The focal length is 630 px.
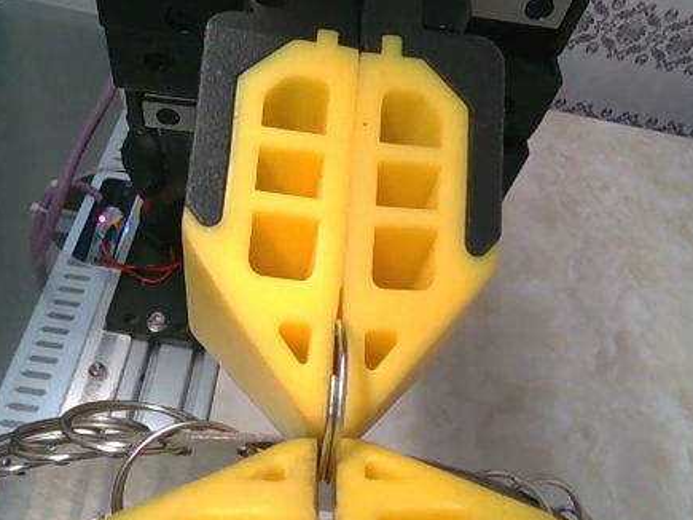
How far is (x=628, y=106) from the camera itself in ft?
2.46

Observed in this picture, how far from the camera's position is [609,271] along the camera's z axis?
548 mm

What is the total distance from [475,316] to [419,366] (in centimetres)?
40.1

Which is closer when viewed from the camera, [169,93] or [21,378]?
[169,93]

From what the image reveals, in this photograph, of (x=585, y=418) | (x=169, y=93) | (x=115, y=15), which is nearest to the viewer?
(x=115, y=15)

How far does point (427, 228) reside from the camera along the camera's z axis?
0.10m

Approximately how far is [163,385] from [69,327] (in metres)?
0.08

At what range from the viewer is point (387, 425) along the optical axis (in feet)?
1.38

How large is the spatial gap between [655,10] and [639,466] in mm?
471

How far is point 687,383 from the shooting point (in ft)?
1.62

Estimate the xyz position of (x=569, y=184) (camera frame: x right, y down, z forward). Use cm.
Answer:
(21.4, -7.3, 60.8)

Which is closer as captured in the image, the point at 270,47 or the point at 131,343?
the point at 270,47

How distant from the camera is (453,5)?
111 millimetres

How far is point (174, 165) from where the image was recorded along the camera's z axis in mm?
359

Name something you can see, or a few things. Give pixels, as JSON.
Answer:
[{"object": "thin metal ring", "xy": [336, 378]}]

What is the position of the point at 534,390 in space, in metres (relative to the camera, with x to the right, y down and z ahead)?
(0.136, 0.094, 0.461)

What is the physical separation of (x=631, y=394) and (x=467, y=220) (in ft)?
1.43

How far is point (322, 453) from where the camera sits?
86 mm
